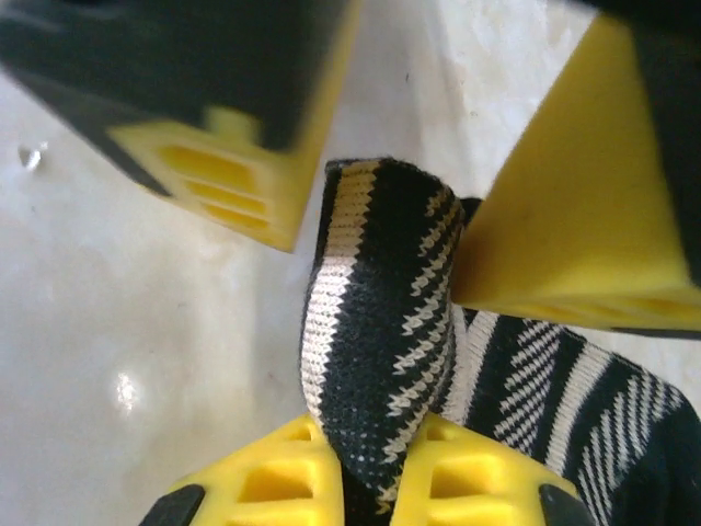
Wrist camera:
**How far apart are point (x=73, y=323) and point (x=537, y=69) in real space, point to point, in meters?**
Straight line: 0.188 meters.

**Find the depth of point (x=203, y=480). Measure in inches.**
I'd estimate 2.4 inches.

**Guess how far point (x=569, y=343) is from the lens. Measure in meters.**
About 0.150 meters from the camera.

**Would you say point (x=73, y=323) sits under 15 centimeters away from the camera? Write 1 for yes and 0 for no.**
1

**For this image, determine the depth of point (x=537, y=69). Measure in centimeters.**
It's roughly 17.8 centimeters from the lens.

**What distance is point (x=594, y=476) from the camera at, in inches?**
Somewhere near 5.8 inches.

